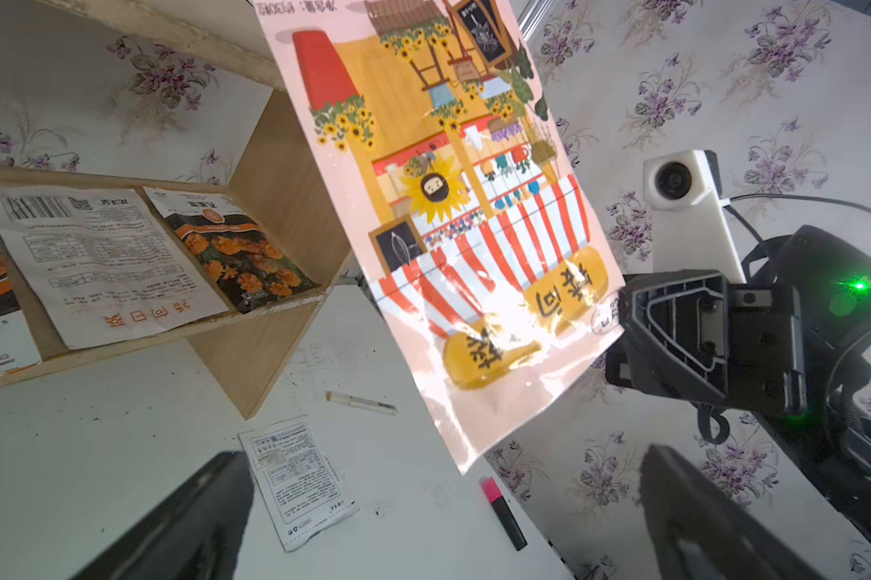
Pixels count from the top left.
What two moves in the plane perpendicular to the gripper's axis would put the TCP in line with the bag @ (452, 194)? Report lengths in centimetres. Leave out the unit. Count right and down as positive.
0.2, -2.0

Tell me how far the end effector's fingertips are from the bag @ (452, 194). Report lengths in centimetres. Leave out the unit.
11.3

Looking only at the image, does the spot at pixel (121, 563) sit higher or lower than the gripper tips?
lower

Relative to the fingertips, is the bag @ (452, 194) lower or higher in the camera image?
higher

